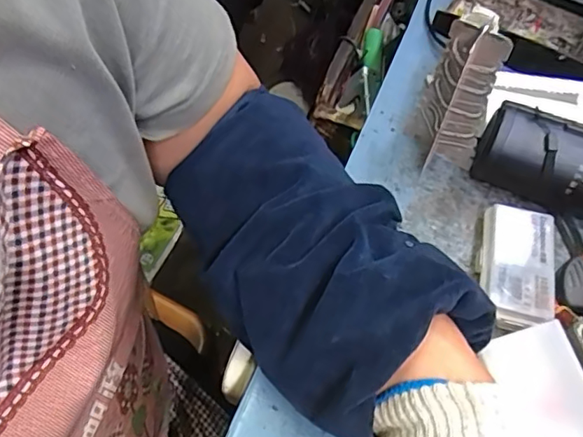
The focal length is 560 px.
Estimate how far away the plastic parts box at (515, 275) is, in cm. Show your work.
Edges: (514, 207), (515, 331)
Actual size ≈ 8.1 cm
Size in the image = √((515 − 514)² + (331 − 207)²) = 124 px
Distance from the camera = focal length × actual size ÷ size in the image = 560 × 8.1 ÷ 124 = 36.6 cm
